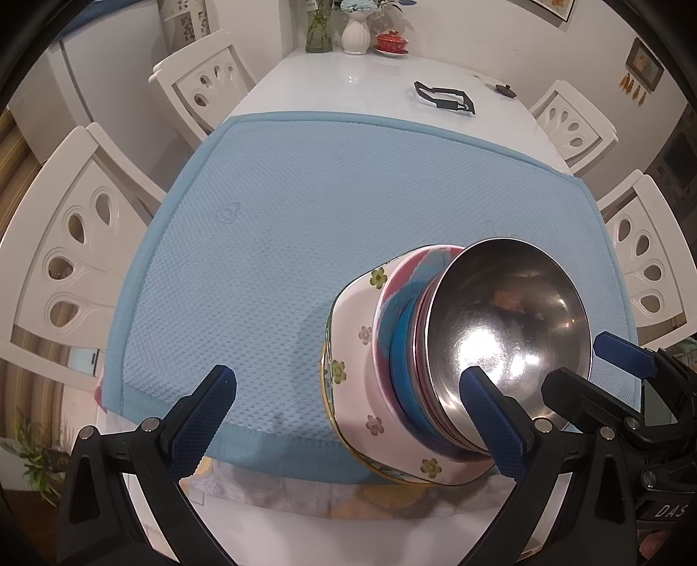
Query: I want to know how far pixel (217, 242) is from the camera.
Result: 26.0 cm
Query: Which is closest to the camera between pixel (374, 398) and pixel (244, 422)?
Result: pixel (374, 398)
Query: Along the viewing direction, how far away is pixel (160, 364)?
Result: 20.3 cm
